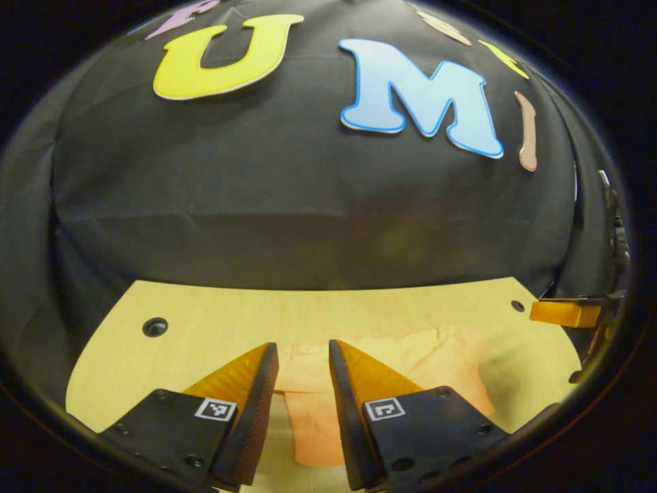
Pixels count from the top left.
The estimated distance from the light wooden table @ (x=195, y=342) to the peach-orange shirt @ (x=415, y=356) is 0.375 metres.
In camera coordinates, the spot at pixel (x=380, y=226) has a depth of 0.450 metres.
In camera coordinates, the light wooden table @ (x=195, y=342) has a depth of 0.288 metres.
